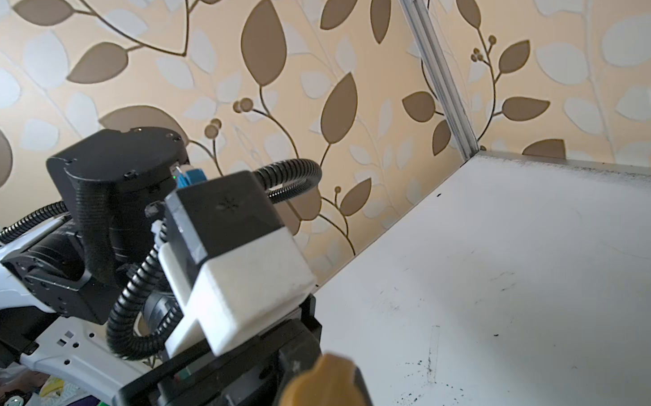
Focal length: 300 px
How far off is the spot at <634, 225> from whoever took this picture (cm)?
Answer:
Looks like 41.9 centimeters.
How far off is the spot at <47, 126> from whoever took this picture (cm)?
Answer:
Roughly 55.0 centimeters from the viewpoint.
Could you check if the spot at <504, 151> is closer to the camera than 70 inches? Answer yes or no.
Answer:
Yes
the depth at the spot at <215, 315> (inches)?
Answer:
3.3 inches.
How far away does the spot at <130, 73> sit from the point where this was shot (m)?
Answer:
Roughly 0.573 meters.
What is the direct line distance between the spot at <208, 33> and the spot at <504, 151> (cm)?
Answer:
Looks like 70.5 centimeters.
